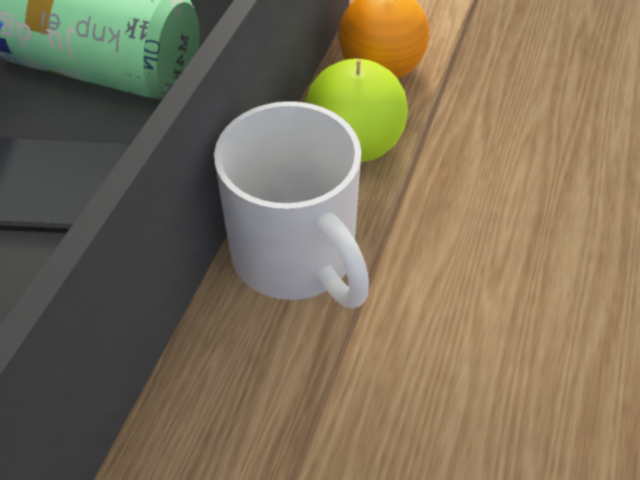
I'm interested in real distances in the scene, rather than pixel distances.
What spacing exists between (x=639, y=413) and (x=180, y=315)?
110.9 centimetres

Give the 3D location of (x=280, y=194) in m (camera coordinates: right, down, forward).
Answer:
(-0.024, -0.028, 0.434)

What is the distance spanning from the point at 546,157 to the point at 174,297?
55.28 inches

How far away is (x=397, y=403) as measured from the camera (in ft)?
4.133

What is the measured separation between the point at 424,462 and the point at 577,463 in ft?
0.855

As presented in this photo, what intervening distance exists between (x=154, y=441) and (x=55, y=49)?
267 mm

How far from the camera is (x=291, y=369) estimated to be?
0.374m

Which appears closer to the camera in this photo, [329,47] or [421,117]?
[421,117]

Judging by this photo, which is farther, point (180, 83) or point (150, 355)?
point (150, 355)

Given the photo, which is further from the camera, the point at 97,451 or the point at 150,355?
the point at 150,355

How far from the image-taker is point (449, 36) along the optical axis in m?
0.544

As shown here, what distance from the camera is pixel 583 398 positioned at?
126.7cm

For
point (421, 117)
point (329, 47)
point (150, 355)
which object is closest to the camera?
point (150, 355)

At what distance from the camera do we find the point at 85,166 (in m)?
0.446

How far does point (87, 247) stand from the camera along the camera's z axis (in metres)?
0.273

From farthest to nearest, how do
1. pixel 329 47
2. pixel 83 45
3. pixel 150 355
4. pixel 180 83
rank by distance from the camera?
pixel 329 47 > pixel 83 45 > pixel 150 355 > pixel 180 83

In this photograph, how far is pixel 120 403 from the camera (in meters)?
0.344

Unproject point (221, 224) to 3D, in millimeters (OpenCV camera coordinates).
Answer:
(-58, -9, 413)

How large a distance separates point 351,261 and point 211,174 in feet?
0.313

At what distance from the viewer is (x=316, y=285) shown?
394 millimetres

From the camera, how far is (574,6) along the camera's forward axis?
1.971 metres

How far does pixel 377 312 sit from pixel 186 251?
3.367 ft

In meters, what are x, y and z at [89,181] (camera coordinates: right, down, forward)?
(-0.144, -0.037, 0.438)
